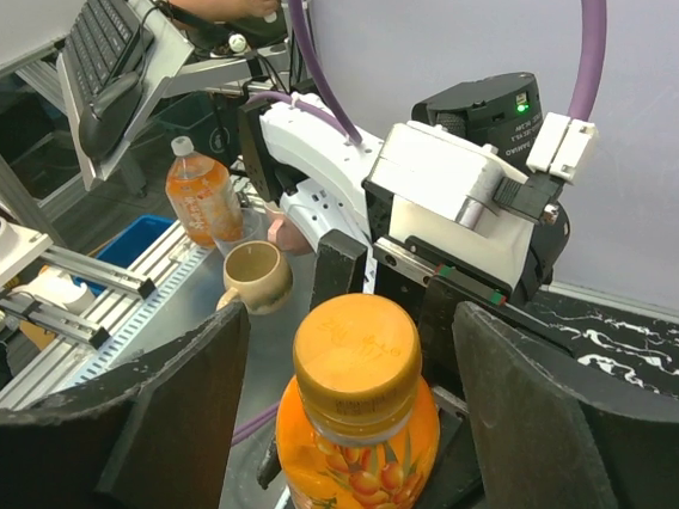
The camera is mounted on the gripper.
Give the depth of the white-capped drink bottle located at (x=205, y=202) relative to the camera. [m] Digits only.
0.772
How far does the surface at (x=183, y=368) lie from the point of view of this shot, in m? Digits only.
0.094
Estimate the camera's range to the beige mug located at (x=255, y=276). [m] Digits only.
0.718
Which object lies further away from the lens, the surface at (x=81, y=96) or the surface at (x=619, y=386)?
surface at (x=81, y=96)
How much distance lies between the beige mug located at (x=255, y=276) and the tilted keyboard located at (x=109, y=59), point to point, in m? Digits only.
0.344
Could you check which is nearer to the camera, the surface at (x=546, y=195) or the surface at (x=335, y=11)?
surface at (x=546, y=195)
